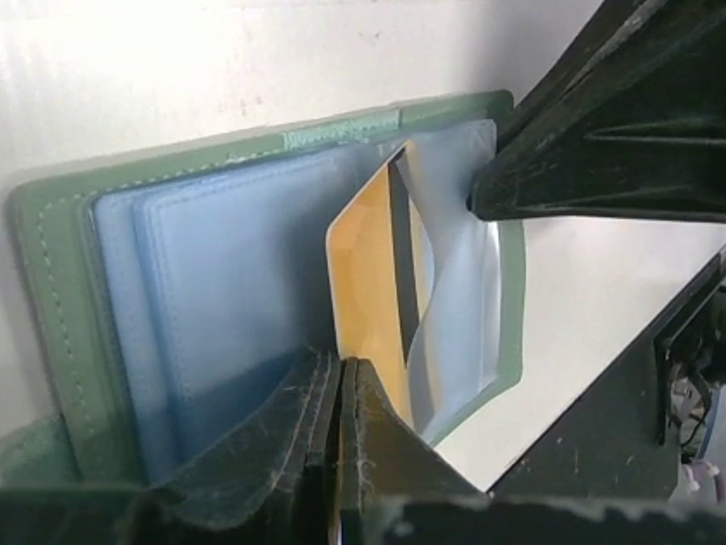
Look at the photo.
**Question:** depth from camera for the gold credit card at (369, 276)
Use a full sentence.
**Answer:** Relative to the camera, the gold credit card at (369, 276) sits at a depth of 16.3 centimeters.

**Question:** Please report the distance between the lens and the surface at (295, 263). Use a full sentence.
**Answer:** In this image, the depth of the surface at (295, 263) is roughly 15.2 centimeters.

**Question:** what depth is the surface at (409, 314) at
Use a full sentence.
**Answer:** The surface at (409, 314) sits 18.2 centimeters from the camera.

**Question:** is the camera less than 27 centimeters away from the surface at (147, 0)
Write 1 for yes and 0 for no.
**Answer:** 1

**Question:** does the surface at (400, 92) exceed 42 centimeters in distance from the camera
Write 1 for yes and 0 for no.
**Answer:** 0

